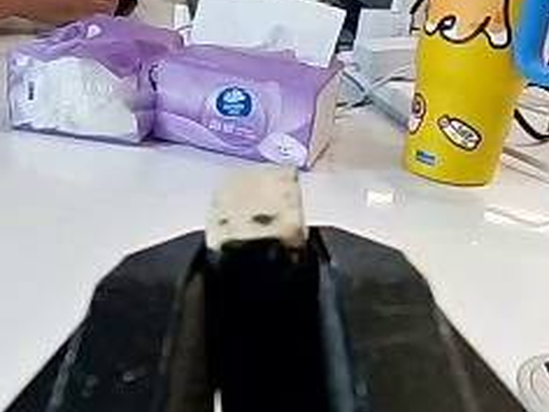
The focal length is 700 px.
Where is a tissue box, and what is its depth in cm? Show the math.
Position in the image: (259, 105)
Edge pixels: (237, 155), (252, 51)
Size in pixels = √((252 − 237)² + (155 − 51)²) = 105 px
Physical size ≈ 6.6 cm
Depth = focal length × physical size / size in pixels = 700 × 6.6 / 105 = 44.0 cm
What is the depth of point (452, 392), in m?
0.061
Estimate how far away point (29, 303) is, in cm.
28.0
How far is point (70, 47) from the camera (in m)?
0.437
